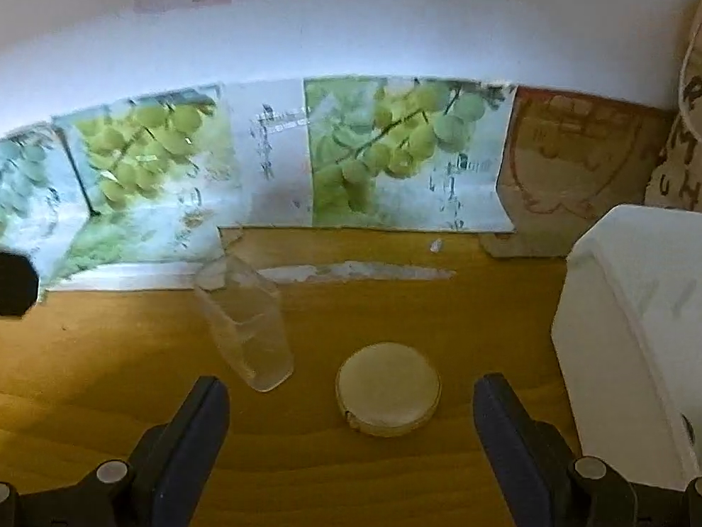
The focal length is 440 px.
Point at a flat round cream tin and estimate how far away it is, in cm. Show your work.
Pixel: (388, 398)
Edge pixels: (342, 415), (430, 364)
Size in pixels = sqrt((430 - 342)^2 + (415 - 364)^2) = 102 px
Actual size: about 5.2 cm
Distance from the camera = focal length * actual size / size in pixels = 440 * 5.2 / 102 = 22.4 cm
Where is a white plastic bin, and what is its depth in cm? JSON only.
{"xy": [630, 305], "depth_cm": 15.5}
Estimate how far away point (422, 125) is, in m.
0.318
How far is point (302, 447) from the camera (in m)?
0.205
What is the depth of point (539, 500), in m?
0.066
